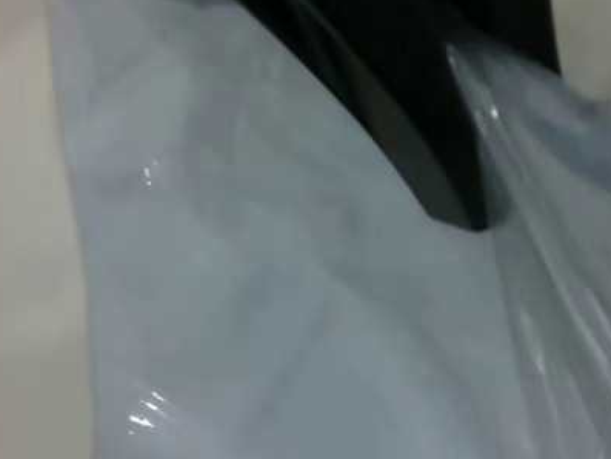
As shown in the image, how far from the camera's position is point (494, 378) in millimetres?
272

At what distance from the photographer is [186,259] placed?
12.59 inches

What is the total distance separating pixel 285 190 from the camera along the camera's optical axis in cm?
31.3

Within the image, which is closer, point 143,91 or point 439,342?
point 439,342

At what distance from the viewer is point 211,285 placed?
314 mm

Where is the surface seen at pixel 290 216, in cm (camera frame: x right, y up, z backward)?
(-0.5, 0.4, -31.0)

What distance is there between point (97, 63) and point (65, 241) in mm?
67

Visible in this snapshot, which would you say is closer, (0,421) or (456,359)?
(456,359)

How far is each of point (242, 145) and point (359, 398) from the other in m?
0.10

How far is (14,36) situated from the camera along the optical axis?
36.4cm

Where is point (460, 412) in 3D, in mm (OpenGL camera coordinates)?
(46, -54, -275)

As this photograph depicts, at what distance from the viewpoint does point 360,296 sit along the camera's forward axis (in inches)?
11.62

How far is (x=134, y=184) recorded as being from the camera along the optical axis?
1.094 ft

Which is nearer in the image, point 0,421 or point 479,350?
point 479,350

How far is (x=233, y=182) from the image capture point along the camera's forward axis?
320 millimetres

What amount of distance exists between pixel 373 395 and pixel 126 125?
5.26 inches

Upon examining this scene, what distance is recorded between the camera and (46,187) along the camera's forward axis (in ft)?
1.13

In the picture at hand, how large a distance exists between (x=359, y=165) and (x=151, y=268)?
3.16 inches

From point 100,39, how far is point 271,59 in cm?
7.0

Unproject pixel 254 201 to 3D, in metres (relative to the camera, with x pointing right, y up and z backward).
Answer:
(-0.017, 0.010, -0.316)

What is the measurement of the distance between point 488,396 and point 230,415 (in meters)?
0.08
